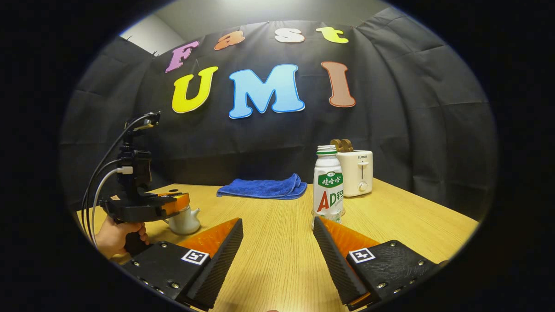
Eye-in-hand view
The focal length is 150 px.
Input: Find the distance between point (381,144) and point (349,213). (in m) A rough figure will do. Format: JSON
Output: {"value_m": 0.50}
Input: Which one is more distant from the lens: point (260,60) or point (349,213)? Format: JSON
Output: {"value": "point (260,60)"}
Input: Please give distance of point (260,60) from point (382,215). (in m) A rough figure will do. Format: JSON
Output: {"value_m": 0.91}
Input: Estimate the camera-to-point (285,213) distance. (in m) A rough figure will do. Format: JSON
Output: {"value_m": 0.38}
